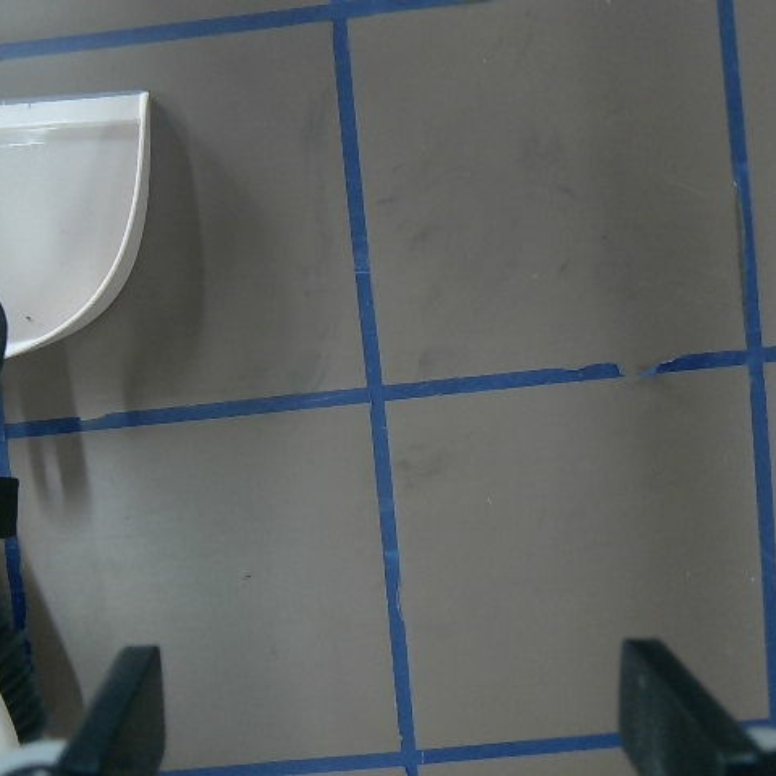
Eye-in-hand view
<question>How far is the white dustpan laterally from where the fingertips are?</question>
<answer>left 0.210 m</answer>
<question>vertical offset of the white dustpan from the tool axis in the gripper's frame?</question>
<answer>up 0.150 m</answer>
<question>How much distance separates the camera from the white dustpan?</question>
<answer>0.466 m</answer>
